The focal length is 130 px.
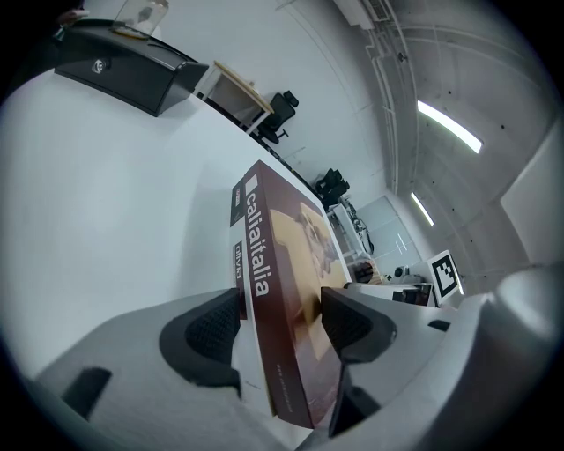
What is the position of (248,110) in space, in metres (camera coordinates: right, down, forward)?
(-0.644, -2.194, 2.068)

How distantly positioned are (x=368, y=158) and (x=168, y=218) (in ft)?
15.520

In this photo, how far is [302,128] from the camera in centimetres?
253.8

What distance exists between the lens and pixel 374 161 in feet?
11.411

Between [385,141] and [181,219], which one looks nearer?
[181,219]

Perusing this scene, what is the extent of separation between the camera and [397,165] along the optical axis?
296.2 centimetres

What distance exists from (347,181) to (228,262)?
482.7 cm

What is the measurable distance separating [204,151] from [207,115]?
0.129 m

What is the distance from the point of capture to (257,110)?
2102 millimetres

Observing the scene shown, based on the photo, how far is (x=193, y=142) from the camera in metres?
0.154

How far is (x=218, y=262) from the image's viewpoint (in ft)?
0.386

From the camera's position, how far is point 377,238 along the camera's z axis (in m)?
4.296

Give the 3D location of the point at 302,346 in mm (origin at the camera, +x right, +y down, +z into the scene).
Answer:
(14, 80, 67)

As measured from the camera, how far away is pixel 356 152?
10.486 ft

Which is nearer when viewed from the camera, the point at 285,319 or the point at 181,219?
the point at 285,319

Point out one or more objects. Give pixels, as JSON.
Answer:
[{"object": "brown book", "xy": [284, 252]}]

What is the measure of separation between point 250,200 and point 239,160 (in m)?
0.143

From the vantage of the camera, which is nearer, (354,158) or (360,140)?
(360,140)
